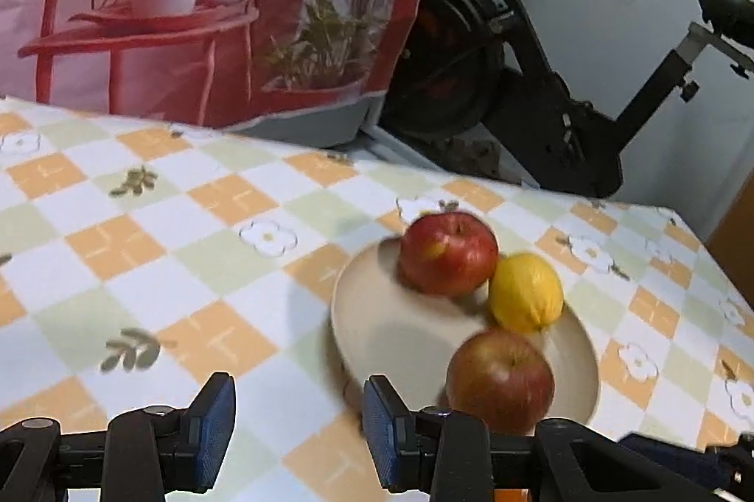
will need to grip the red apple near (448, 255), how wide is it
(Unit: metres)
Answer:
0.07
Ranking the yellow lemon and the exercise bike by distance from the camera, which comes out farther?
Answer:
exercise bike
